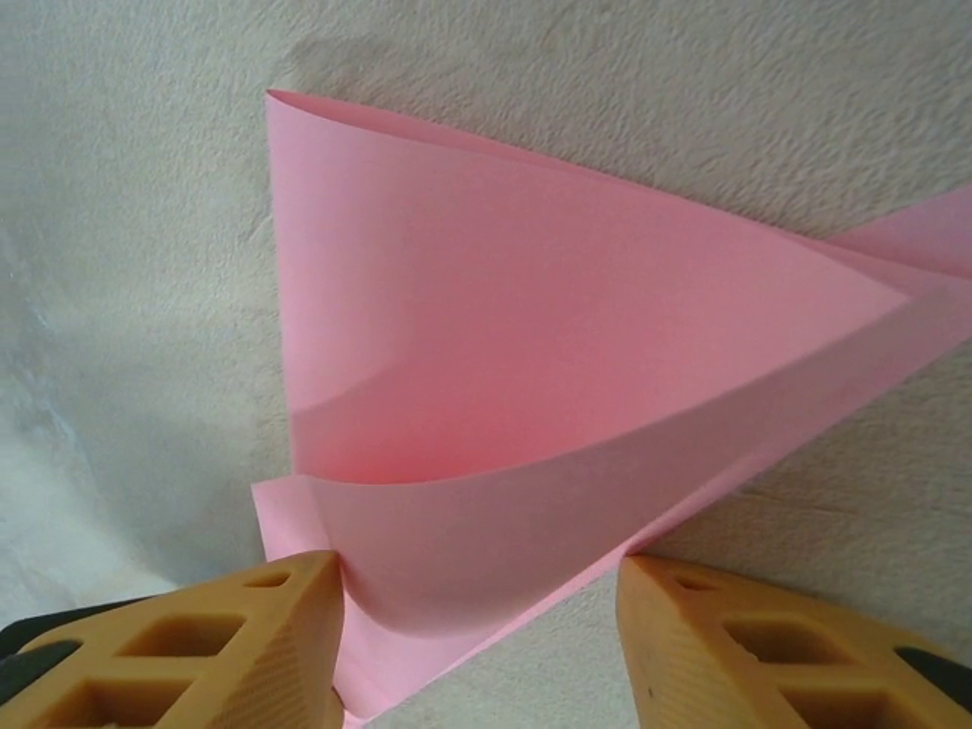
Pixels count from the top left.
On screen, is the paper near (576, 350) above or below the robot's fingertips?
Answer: above
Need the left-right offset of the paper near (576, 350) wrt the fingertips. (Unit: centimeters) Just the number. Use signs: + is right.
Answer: 1.1
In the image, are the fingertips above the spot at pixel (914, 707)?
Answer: yes
